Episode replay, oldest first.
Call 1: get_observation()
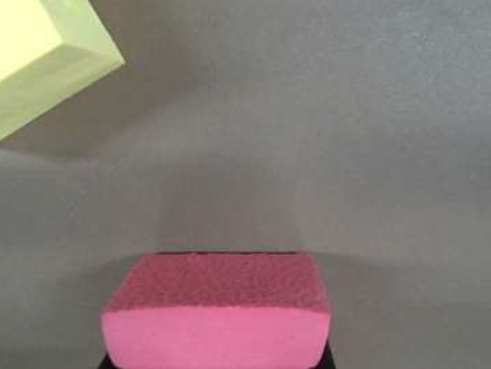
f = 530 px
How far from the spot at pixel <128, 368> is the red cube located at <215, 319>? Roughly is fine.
Roughly 3 cm.
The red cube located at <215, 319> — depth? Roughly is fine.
Roughly 13 cm.
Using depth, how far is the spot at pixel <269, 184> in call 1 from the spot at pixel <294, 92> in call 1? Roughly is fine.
Roughly 3 cm.
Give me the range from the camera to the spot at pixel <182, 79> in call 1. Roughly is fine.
Roughly 19 cm.
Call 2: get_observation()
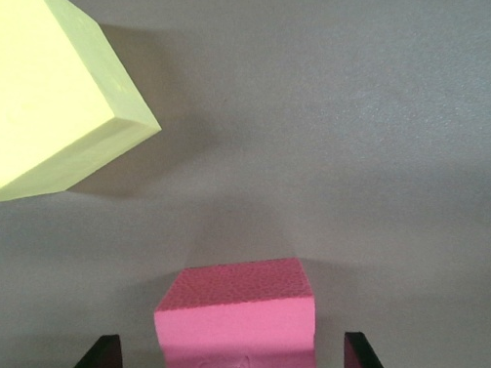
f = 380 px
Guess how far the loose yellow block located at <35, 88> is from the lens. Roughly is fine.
Roughly 13 cm.
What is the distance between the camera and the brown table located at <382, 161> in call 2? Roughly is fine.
Roughly 19 cm.
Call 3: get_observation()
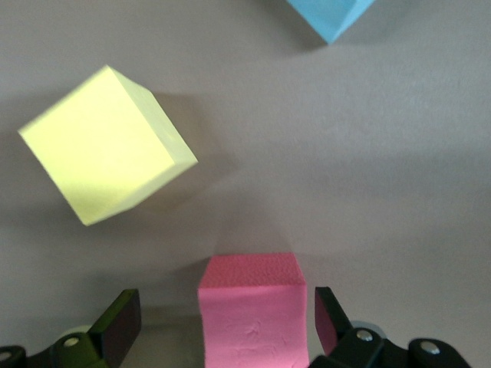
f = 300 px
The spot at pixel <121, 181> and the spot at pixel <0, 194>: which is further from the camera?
The spot at pixel <0, 194>.
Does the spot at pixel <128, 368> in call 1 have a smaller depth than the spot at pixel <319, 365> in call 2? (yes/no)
Yes.
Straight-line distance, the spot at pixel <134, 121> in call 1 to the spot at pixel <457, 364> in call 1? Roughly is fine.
Roughly 15 cm.
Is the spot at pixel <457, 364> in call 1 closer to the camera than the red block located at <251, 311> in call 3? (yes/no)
No.
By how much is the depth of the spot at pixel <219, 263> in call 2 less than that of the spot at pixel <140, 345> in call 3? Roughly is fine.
4 cm.
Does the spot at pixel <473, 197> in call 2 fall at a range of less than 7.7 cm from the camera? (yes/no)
No.
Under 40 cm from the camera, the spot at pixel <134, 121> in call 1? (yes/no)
Yes.
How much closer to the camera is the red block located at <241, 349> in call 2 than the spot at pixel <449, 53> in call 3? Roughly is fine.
7 cm.
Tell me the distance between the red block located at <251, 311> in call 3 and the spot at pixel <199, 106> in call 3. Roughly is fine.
Roughly 14 cm.
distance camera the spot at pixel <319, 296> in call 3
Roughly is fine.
Roughly 14 cm.
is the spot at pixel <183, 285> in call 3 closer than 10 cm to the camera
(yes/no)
No.
